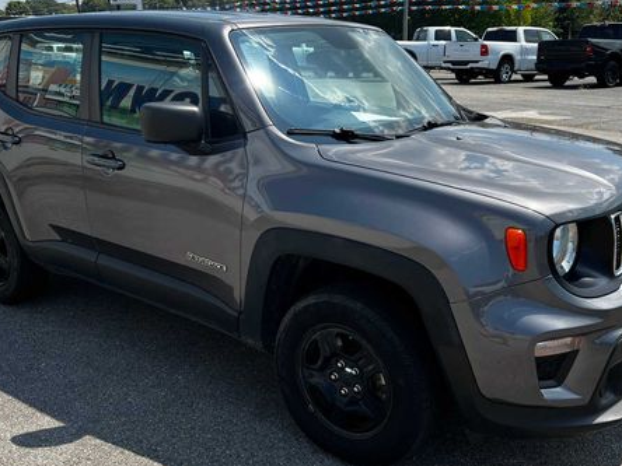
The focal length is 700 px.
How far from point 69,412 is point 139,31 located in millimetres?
1905

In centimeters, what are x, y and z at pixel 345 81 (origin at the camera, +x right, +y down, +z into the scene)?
(17, -75, 344)

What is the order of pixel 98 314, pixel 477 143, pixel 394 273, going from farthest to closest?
1. pixel 98 314
2. pixel 477 143
3. pixel 394 273

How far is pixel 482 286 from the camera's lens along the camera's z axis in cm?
238

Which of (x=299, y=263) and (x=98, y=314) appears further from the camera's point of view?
(x=98, y=314)

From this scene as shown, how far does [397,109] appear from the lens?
348 centimetres

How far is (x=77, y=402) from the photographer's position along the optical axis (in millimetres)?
3399

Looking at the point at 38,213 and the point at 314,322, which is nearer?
the point at 314,322

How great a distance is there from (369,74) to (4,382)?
247 cm

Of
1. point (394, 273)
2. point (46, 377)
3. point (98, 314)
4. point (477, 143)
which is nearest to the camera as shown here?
point (394, 273)

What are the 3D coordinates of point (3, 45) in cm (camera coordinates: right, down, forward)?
(-195, -119, 438)

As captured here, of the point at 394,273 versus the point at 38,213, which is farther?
the point at 38,213

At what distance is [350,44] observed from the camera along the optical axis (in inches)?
148

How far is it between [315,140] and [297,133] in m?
0.09

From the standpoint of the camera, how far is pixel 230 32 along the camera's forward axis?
10.6 feet

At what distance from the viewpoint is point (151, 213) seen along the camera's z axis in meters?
3.37

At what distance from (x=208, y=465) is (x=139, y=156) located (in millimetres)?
1481

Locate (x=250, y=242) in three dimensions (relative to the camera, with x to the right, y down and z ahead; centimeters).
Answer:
(-26, 4, 296)

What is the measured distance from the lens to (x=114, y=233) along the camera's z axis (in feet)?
11.9

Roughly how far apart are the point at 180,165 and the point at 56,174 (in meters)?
1.05

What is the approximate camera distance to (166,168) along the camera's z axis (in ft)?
10.7

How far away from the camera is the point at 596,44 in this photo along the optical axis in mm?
20335

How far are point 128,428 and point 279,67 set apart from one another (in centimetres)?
179
